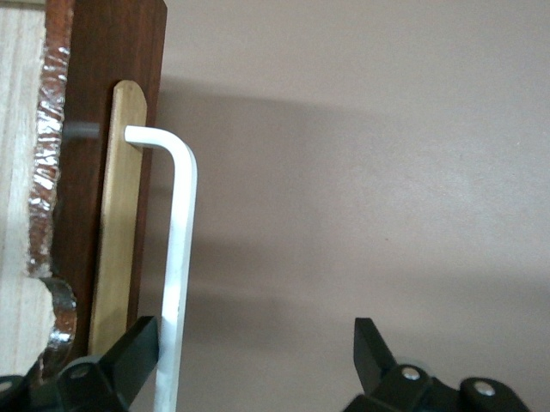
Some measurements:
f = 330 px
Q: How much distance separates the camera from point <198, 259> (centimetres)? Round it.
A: approximately 30 cm
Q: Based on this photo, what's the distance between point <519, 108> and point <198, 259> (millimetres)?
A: approximately 307 mm
